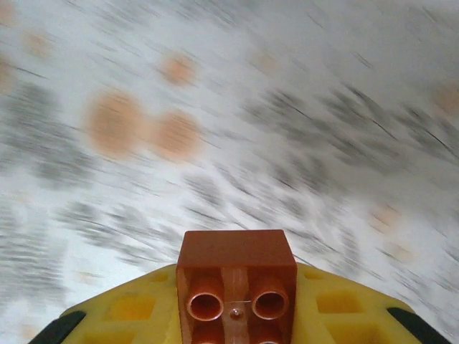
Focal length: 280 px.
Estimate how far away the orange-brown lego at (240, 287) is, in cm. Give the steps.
Real size ≈ 3.1 cm
Edge pixels: (177, 287), (295, 287)
Size in the image = 295 − 177 = 118 px
Depth = focal length × real size ÷ size in the image = 280 × 3.1 ÷ 118 = 7.4 cm
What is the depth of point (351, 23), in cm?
13.5
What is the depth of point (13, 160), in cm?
19.6
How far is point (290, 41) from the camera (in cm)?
14.3
